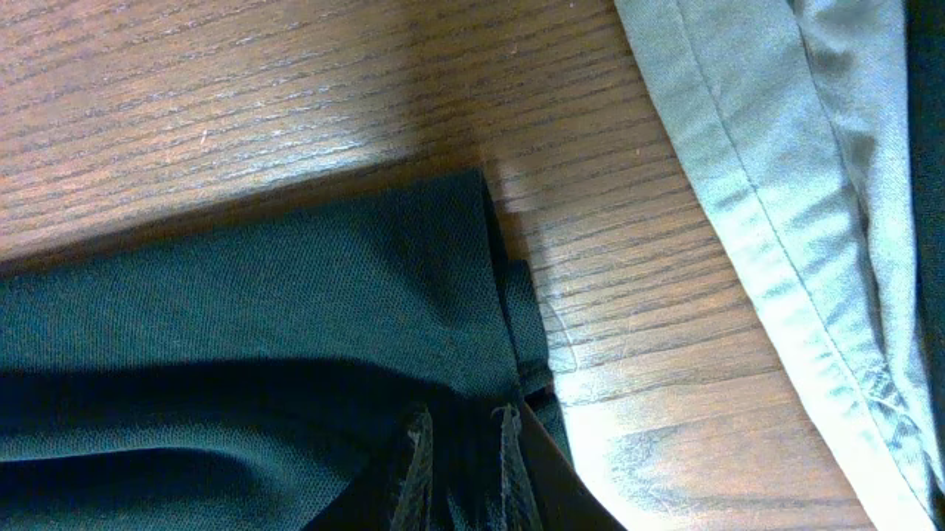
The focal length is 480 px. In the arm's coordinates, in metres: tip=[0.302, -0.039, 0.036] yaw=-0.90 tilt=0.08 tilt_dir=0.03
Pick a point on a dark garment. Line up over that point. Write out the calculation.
Dark garment: at (276, 363)
Going straight down, the gripper lands at: (462, 345)
Offset right in the image ≈ -0.053 m
Offset up in the image ≈ -0.009 m
Image right, in the arm's axes = (cos(yaw), sin(yaw)) = (cos(-0.90), sin(-0.90)) = (0.622, -0.783)
Image up, in the arm's axes = (-sin(yaw), cos(yaw)) = (0.783, 0.622)
Move = offset right × image right + offset up × image up = -0.053 × (0.622, -0.783) + (-0.009) × (0.783, 0.622) = (-0.040, 0.036) m
Target = tip + move = (0.302, -0.039) + (-0.040, 0.036) = (0.262, -0.003) m
Length of the move = √((-0.040)² + 0.036²) = 0.054 m
Already lined up (within 0.02 m)? 0.054 ≥ 0.02, so no
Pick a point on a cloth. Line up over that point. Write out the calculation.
Cloth: at (775, 74)
Going straight down, the gripper lands at: (462, 345)
Offset right in the image ≈ 0.073 m
Offset up in the image ≈ 0.067 m
Image right, in the arm's axes = (cos(yaw), sin(yaw)) = (cos(-0.90), sin(-0.90)) = (0.622, -0.783)
Image up, in the arm's axes = (-sin(yaw), cos(yaw)) = (0.783, 0.622)
Move = offset right × image right + offset up × image up = 0.073 × (0.622, -0.783) + 0.067 × (0.783, 0.622) = (0.098, -0.015) m
Target = tip + move = (0.302, -0.039) + (0.098, -0.015) = (0.400, -0.054) m
Length of the move = √(0.098² + (-0.015)²) = 0.099 m
Already lined up (within 0.02 m)? 0.099 ≥ 0.02, so no
